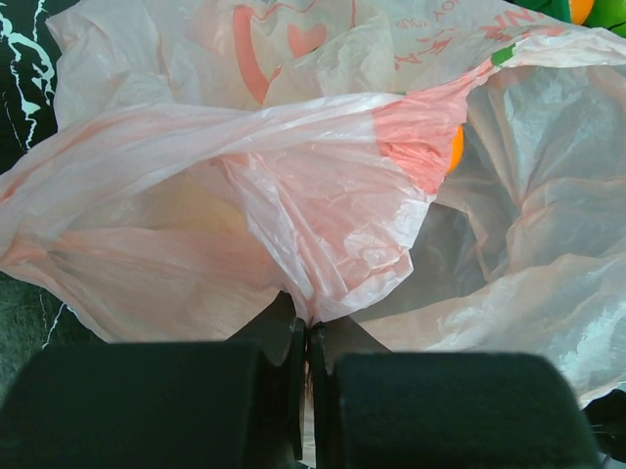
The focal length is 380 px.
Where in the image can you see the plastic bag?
(293, 195)

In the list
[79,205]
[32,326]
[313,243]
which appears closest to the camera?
[313,243]

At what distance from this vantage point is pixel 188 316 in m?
0.16

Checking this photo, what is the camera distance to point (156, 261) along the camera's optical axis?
15.7 centimetres

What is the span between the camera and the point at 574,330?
0.20m

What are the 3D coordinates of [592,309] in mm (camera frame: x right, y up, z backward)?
(148, -38, -200)

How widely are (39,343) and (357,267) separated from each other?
186mm

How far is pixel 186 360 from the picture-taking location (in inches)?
1.32

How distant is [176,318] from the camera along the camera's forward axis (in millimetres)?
162

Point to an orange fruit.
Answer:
(456, 147)

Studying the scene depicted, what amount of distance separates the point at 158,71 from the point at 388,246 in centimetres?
16.9

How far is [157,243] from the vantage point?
6.16 inches

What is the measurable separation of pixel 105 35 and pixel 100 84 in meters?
0.03

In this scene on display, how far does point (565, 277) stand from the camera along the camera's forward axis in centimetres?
21.1

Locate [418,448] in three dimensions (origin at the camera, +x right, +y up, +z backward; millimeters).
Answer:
(8, -16, -29)

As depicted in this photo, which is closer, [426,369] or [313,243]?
[426,369]

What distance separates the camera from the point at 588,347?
19.7cm

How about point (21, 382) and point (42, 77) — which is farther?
point (42, 77)

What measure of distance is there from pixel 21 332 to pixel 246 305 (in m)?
0.13
